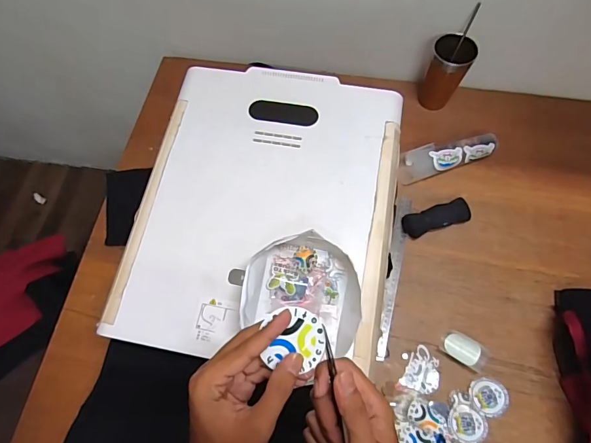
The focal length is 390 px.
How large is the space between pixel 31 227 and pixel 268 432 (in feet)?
5.75

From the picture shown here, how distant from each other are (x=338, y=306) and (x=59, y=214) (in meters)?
1.60

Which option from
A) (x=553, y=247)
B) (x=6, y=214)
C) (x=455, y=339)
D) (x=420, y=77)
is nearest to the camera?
(x=455, y=339)

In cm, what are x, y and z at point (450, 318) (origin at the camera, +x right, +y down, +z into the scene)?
(27.7, 17.5, 71.6)

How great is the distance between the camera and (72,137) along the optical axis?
69.34 inches

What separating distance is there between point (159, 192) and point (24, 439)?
48.1 centimetres

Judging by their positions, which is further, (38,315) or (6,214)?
(6,214)

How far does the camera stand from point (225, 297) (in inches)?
22.30

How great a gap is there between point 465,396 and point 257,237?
0.44 metres

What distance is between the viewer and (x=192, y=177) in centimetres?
64.7

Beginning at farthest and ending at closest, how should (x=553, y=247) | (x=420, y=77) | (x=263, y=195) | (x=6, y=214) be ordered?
(x=6, y=214)
(x=420, y=77)
(x=553, y=247)
(x=263, y=195)

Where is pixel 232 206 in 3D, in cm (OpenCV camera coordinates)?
(-10.5, -2.5, 63.0)

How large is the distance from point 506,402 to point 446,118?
0.58 meters

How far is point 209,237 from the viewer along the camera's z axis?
610 millimetres

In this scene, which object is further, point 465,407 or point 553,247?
point 553,247

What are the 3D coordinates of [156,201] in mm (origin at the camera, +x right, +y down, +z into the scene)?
(-231, -33, 631)

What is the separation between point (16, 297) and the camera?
2.953 feet

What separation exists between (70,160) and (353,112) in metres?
1.63

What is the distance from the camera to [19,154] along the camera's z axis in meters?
1.80

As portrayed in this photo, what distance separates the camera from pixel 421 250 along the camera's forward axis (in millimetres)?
770

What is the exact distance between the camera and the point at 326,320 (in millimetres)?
547

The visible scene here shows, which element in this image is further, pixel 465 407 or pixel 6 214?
pixel 6 214

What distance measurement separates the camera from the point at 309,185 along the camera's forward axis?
2.075ft
